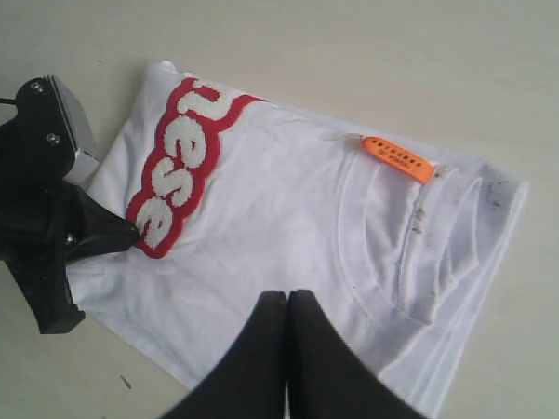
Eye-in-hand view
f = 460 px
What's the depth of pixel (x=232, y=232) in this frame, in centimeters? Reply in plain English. 37.6 centimetres.
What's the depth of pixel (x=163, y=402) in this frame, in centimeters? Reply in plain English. 35.8 centimetres.
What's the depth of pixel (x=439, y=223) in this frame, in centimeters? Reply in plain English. 32.4 centimetres.
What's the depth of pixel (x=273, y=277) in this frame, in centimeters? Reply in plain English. 35.4 centimetres.
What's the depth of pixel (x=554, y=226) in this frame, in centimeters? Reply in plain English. 29.9 centimetres.
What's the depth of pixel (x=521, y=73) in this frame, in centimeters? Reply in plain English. 33.2 centimetres.
